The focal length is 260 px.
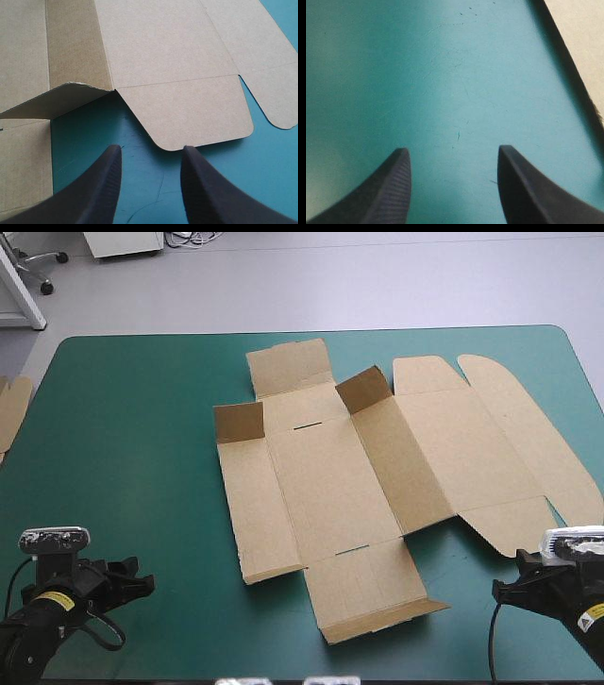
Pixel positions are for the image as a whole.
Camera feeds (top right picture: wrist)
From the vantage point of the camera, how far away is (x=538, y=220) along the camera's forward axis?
7.2 cm

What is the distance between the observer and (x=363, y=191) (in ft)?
0.27

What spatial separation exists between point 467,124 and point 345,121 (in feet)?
0.36

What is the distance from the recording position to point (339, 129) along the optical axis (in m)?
0.24

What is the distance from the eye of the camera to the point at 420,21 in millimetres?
283

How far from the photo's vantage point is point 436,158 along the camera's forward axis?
239 millimetres

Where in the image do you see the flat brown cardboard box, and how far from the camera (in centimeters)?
[593, 33], 29.6 centimeters

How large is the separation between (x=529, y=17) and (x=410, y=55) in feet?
0.47

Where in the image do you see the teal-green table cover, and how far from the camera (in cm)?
[416,60], 26.8 cm

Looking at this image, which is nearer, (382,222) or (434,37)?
(382,222)

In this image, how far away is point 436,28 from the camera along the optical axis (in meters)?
0.28

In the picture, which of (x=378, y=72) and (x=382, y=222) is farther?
(x=378, y=72)

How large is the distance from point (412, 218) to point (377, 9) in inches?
8.40

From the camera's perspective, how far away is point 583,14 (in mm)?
303

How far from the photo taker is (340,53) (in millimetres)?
263

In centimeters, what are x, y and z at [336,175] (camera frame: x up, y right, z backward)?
(-5.3, -9.9, -22.7)

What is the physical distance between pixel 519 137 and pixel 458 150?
0.195 feet

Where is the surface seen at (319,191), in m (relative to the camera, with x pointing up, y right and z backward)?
(-0.065, -0.111, -0.222)
